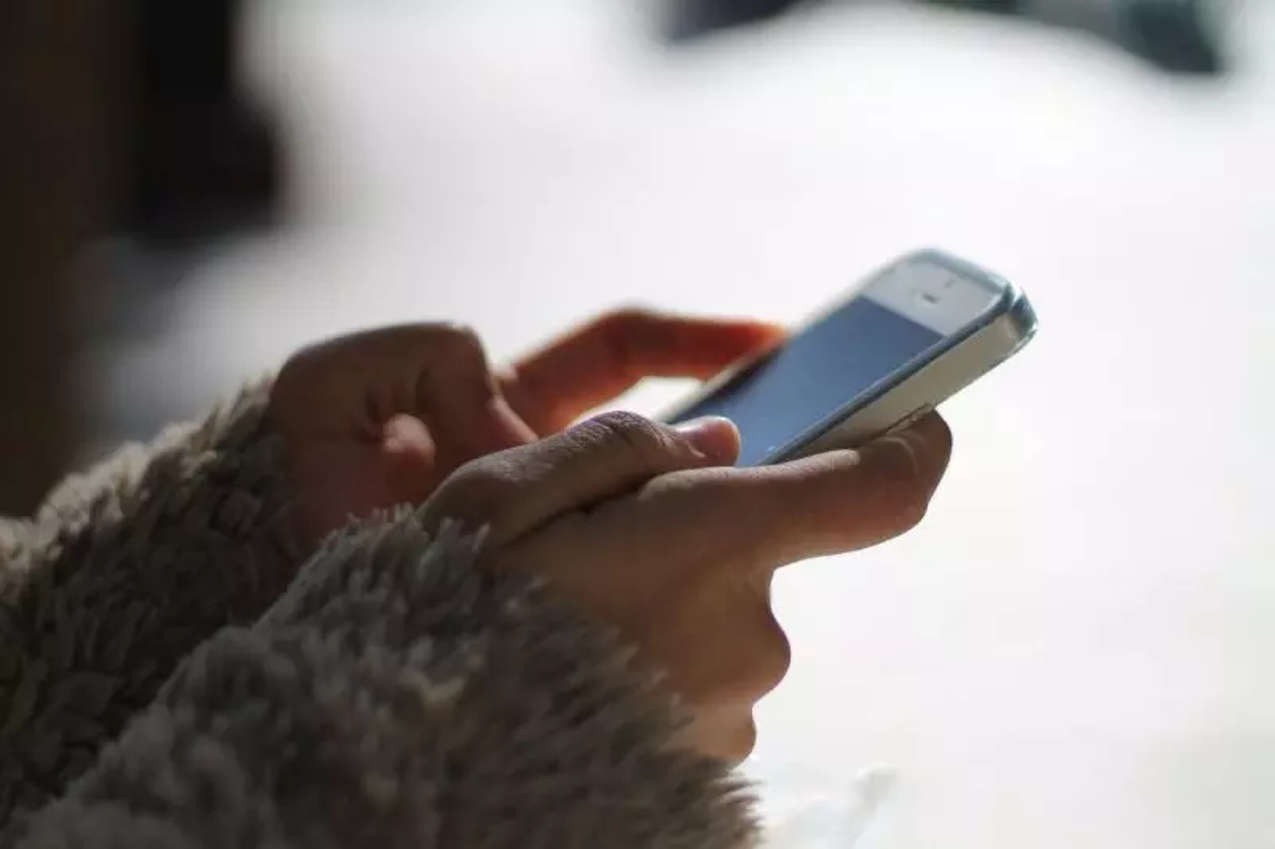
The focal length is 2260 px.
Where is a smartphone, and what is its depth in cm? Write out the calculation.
Pixel: (872, 359)
Opposite edges: (671, 422), (1019, 292)
Size in the image = √((1019 − 671)² + (422 − 292)²) = 371 px
True size ≈ 8.0 cm
Depth = focal length × true size ÷ size in the image = 2260 × 8.0 ÷ 371 = 48.7 cm
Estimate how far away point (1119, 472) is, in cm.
62.0
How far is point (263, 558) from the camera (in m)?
0.490
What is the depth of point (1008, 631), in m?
0.560
